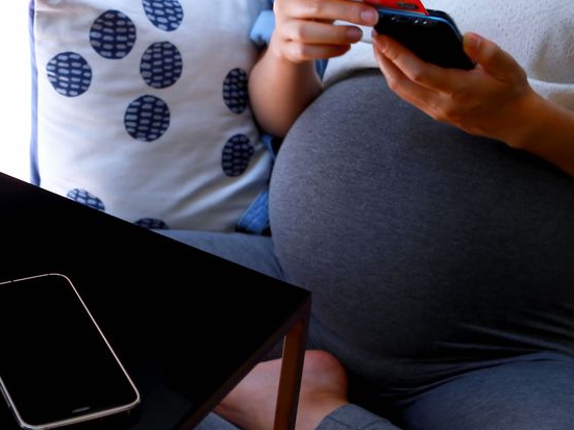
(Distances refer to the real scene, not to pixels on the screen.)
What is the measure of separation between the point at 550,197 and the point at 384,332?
25cm

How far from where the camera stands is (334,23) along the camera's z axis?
1097mm

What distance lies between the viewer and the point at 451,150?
3.50ft

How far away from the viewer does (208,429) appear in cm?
98

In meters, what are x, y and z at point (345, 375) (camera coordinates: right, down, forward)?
(0.07, 0.20, 1.11)

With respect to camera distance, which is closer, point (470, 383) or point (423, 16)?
point (423, 16)

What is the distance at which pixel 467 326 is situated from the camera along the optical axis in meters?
1.06

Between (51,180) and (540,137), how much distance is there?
0.64 m

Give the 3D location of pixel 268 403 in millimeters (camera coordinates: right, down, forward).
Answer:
(-23, 219, 1043)

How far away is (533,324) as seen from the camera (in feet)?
3.55

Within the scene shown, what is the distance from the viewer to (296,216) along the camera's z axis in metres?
1.10

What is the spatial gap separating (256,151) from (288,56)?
221mm

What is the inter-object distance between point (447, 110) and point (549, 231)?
0.19 meters

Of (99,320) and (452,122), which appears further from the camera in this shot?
(452,122)

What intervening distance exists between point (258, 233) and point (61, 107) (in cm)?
33

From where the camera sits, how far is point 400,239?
1040 mm

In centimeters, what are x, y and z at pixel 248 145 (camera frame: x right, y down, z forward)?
(-5, -10, 126)

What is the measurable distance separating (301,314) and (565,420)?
31 cm

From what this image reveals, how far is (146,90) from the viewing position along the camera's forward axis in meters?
1.16

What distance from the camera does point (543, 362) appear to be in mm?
1073

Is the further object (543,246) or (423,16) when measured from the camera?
(543,246)
